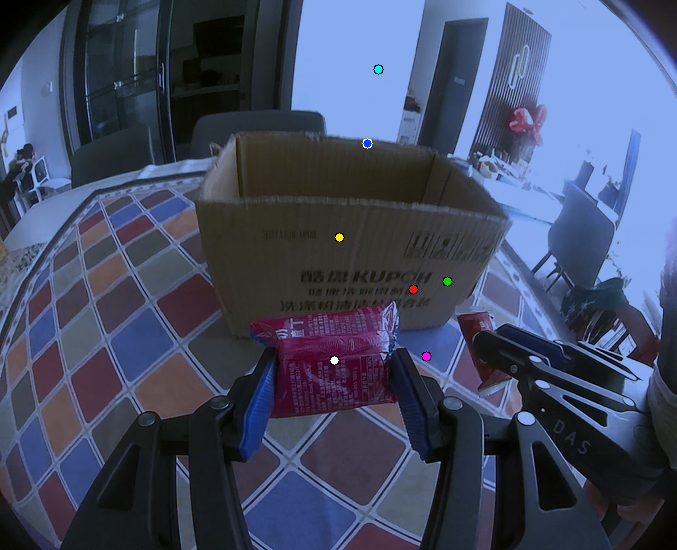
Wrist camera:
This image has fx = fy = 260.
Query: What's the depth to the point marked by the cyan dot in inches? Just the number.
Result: 38.2
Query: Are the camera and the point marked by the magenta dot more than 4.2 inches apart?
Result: yep
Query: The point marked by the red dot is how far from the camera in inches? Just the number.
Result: 8.4
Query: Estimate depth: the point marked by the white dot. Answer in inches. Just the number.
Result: 4.3
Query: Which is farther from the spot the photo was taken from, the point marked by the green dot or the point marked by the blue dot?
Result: point marked by the blue dot
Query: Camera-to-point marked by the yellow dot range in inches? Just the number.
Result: 6.4
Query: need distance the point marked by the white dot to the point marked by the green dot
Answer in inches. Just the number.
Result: 5.7
